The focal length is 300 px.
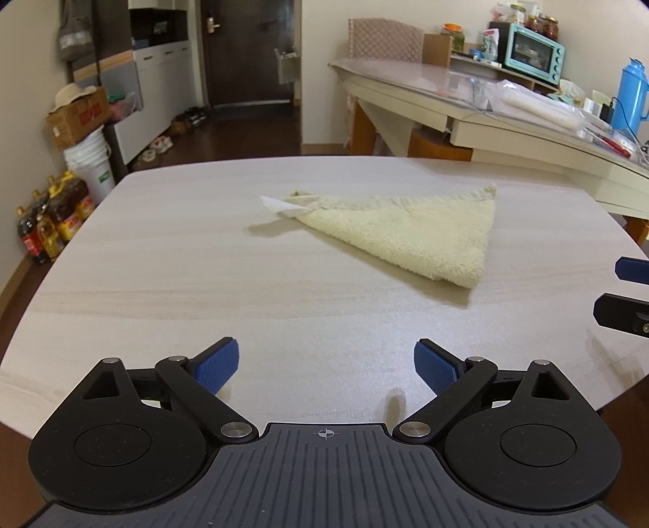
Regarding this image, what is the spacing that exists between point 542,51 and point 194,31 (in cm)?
310.9

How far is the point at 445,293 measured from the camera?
0.219 m

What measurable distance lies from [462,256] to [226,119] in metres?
2.985

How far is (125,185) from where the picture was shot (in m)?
0.357

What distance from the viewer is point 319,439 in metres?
0.055

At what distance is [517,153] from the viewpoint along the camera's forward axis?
1.311ft

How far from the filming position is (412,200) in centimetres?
28.5

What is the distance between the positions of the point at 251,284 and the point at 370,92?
0.438 meters

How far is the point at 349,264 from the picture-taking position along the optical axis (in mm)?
242

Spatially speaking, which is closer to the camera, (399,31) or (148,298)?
(148,298)

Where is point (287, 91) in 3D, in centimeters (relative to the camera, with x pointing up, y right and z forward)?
(185.9, -39.1, 284.2)

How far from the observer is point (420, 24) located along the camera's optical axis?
1278 mm

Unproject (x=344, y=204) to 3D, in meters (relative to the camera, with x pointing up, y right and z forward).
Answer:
(0.057, 0.019, 0.277)

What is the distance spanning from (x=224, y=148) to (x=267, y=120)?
2.271 ft

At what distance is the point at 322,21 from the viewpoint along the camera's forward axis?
130.4 centimetres

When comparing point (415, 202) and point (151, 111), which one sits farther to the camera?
point (151, 111)

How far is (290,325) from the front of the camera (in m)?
0.198

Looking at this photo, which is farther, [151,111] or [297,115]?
[297,115]

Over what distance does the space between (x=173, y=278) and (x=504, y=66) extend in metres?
1.921

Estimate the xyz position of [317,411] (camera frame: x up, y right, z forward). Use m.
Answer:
(-0.080, -0.004, 0.155)

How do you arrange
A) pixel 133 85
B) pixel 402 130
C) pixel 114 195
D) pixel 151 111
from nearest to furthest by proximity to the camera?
1. pixel 114 195
2. pixel 402 130
3. pixel 133 85
4. pixel 151 111

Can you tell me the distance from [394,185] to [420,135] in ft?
0.513

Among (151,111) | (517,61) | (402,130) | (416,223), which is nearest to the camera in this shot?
(416,223)
